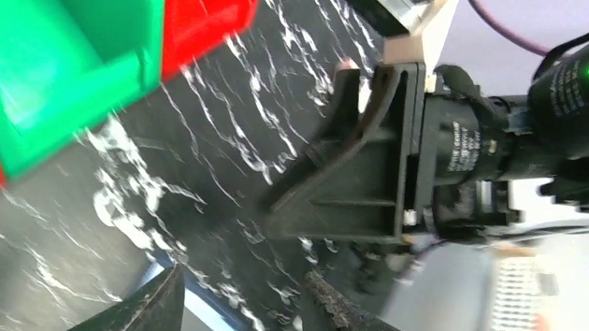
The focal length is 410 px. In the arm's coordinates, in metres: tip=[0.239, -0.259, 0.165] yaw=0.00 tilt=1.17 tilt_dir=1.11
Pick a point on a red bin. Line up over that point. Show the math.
Red bin: pixel (204, 20)
Where the gripper would land: (64, 269)
Offset right in the picture ≈ 0.067 m
Offset up in the picture ≈ 0.175 m
Picture right, in the arm's axes = (cos(yaw), sin(yaw)) = (cos(0.00), sin(0.00)) = (1.000, 0.000)
Picture up, in the arm's axes = (-sin(yaw), cos(yaw)) = (0.000, 1.000)
Move = offset right × picture right + offset up × picture up = 0.067 × (1.000, 0.000) + 0.175 × (0.000, 1.000) = (0.067, 0.175) m
New position = tip + move = (0.239, -0.259) + (0.067, 0.175) = (0.306, -0.084) m
Length of the move = √(0.067² + 0.175²) = 0.187 m
Lined up before the move (within 0.02 m)? 0.187 ≥ 0.02, so no
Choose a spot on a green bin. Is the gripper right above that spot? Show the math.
Green bin: pixel (55, 57)
Where the gripper would land: (64, 269)
Offset right in the picture ≈ -0.014 m
Offset up in the picture ≈ 0.134 m
Picture right, in the arm's axes = (cos(yaw), sin(yaw)) = (cos(0.00), sin(0.00)) = (1.000, 0.000)
Picture up, in the arm's axes = (-sin(yaw), cos(yaw)) = (0.000, 1.000)
Move = offset right × picture right + offset up × picture up = -0.014 × (1.000, 0.000) + 0.134 × (0.000, 1.000) = (-0.014, 0.134) m
New position = tip + move = (0.239, -0.259) + (-0.014, 0.134) = (0.225, -0.125) m
Length of the move = √((-0.014)² + 0.134²) = 0.135 m
Lined up (within 0.02 m)? 0.135 ≥ 0.02, so no
